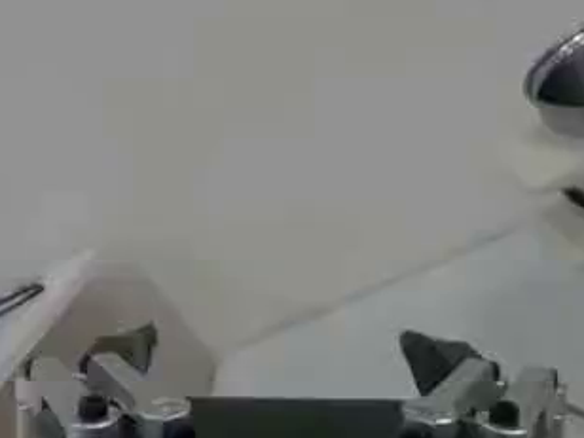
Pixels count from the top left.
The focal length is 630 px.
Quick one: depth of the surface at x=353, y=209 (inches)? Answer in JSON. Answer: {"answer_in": 28.7}
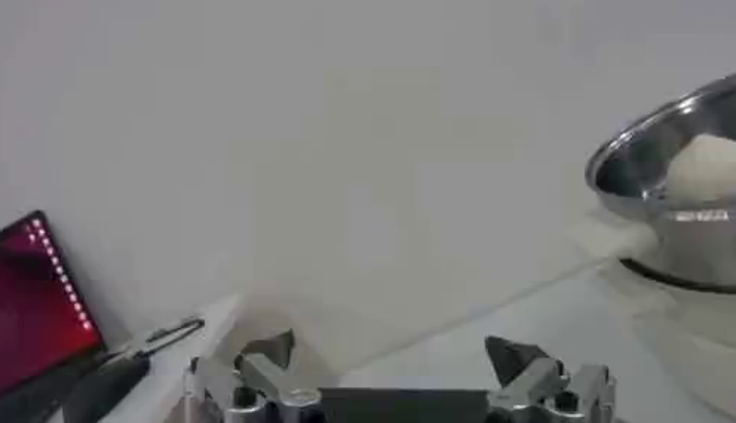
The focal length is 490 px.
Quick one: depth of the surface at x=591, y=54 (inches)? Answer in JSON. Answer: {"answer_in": 25.2}
